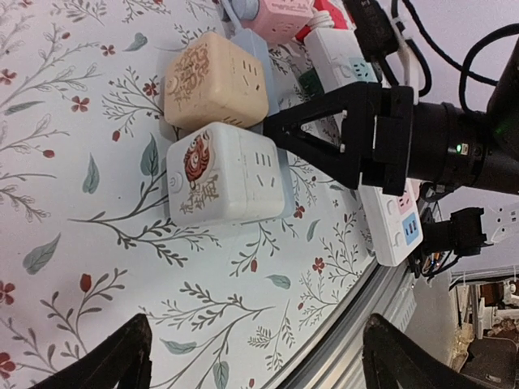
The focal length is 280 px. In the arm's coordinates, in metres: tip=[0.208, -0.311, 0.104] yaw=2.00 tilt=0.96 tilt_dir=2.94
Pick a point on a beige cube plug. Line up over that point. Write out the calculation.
Beige cube plug: at (215, 81)
Going straight down, the gripper lands at: (159, 301)
Gap right in the image ~ -0.001 m
Gap up in the image ~ 0.134 m
Image right, in the arm's axes = (cos(yaw), sin(yaw)) = (cos(2.00), sin(2.00)) = (-0.416, 0.909)
Image up, in the arm's axes = (-sin(yaw), cos(yaw)) = (-0.909, -0.416)
Move = gap right * image right + gap up * image up = -0.001 * (-0.416, 0.909) + 0.134 * (-0.909, -0.416) = (-0.121, -0.057) m
Goal = tip + move = (0.208, -0.311) + (-0.121, -0.057) = (0.087, -0.368) m
Length of the move = sqrt((-0.121)**2 + (-0.057)**2) = 0.134 m
Lined up before moving (within 0.02 m)? 0.134 >= 0.02, so no
